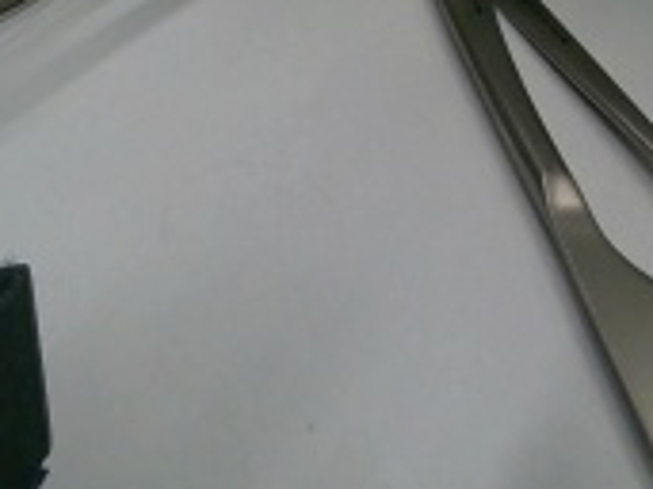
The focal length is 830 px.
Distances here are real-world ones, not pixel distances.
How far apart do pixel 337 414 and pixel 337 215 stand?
0.166 ft

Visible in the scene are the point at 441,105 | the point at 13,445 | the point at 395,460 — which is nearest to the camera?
the point at 13,445

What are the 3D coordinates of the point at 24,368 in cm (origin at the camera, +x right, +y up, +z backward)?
(-2.8, -1.2, -7.9)

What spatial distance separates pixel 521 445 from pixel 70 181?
11.3 centimetres

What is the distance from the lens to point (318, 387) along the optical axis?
16.0 cm

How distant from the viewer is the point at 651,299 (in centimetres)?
17.6

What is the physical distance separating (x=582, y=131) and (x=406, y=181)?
2.12 inches

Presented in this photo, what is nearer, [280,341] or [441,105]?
[280,341]

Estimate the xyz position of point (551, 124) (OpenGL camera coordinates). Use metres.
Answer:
(0.060, 0.032, -0.218)

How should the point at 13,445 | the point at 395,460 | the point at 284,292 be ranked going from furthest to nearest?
the point at 284,292
the point at 395,460
the point at 13,445

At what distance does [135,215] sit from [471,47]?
0.10 metres

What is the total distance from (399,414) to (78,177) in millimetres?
90

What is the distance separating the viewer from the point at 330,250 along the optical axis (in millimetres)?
182

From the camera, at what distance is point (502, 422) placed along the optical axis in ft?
0.52

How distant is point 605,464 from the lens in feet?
0.51

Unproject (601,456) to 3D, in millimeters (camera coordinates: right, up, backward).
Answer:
(52, -40, -155)

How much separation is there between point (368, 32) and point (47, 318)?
0.12 metres

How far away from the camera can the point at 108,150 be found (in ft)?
0.65

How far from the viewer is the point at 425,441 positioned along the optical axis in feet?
0.51

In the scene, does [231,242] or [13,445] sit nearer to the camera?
[13,445]

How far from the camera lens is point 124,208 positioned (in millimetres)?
185

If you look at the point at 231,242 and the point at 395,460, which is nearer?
the point at 395,460

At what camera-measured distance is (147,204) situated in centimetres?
18.6
